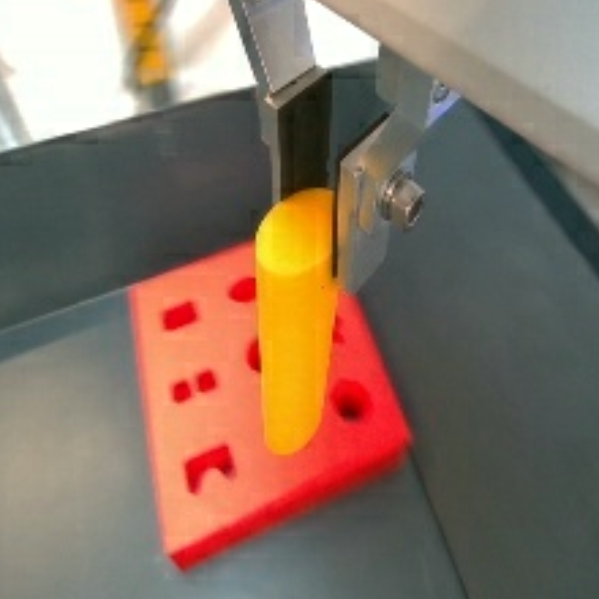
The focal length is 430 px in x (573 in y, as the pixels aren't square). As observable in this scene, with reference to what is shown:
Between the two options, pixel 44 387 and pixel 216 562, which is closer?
pixel 216 562

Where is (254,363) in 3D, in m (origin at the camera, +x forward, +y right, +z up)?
(0.453, -0.048, -0.051)

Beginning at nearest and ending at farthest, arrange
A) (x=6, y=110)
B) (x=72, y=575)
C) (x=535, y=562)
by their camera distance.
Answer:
(x=535, y=562)
(x=72, y=575)
(x=6, y=110)

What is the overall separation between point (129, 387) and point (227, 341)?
12.7 centimetres

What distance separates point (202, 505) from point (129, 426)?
0.14 m

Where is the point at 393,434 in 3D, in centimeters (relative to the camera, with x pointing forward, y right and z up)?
(39.6, 8.9, -9.6)

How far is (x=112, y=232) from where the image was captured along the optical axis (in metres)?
0.50

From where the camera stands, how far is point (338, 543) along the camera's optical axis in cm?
39.8

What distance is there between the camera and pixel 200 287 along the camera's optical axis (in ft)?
1.56

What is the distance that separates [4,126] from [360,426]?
44.9 cm

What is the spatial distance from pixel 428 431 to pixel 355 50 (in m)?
0.34

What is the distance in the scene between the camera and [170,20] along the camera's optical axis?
0.48 meters

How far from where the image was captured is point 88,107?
1.607 feet

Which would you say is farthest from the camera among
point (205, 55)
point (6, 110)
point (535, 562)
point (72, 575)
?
point (205, 55)

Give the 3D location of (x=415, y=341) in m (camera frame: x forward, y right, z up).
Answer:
(0.449, 0.123, -0.034)

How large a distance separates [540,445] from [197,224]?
41.2 cm

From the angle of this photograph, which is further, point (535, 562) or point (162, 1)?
point (162, 1)

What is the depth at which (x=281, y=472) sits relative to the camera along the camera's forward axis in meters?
0.38

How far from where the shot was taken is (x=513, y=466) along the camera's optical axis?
1.178 feet

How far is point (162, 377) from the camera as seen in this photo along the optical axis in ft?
1.39

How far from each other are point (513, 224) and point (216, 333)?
0.30 meters

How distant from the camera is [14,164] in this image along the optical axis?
435 mm

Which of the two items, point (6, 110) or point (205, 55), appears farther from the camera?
point (205, 55)
